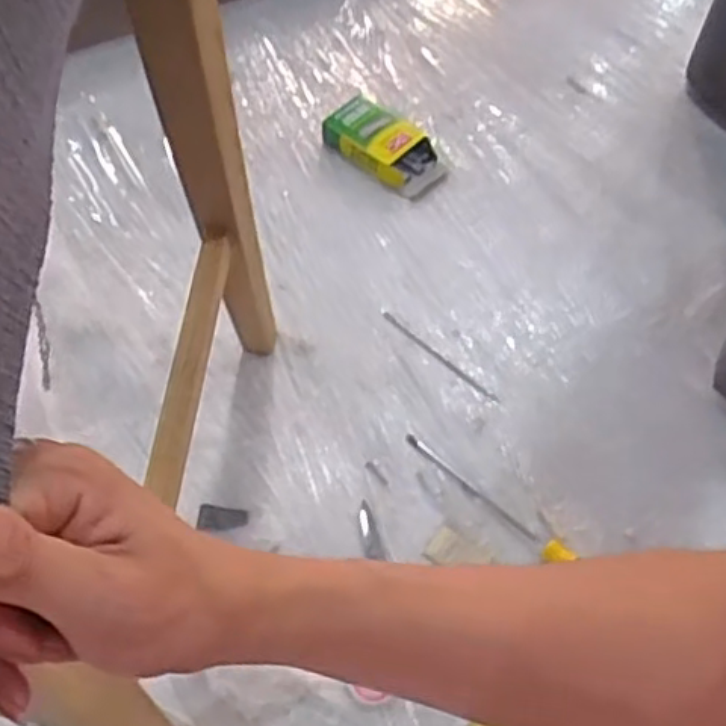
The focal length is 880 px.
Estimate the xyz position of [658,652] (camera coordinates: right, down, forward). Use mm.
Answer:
(113, 111, 327)

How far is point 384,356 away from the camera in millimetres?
954

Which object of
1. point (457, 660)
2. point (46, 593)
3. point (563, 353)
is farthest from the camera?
point (563, 353)

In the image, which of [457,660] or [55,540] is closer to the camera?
[55,540]

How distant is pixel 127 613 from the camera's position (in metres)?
0.272

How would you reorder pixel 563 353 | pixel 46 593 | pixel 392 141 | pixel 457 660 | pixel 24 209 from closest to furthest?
pixel 46 593 → pixel 24 209 → pixel 457 660 → pixel 563 353 → pixel 392 141

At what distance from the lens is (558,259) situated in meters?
1.027

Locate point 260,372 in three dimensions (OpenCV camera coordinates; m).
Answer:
(-0.107, 0.010, 0.942)

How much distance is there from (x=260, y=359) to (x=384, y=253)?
204 millimetres

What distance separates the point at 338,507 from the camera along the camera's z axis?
0.866 metres

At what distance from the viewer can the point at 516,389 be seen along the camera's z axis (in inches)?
36.61

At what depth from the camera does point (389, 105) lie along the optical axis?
1152 mm

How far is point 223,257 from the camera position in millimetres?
721

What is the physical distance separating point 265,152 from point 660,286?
50.9 centimetres

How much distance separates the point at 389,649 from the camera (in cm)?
32.5

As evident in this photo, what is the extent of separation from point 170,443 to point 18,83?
375 mm

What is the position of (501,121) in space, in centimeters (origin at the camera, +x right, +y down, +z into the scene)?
(18.2, -31.7, 113.7)

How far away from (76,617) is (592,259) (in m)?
0.869

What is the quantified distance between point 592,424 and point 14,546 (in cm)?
73.5

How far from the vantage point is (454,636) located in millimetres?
325

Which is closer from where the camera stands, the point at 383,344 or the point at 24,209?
the point at 24,209

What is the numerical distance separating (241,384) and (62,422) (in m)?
0.177

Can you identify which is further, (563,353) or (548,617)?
(563,353)
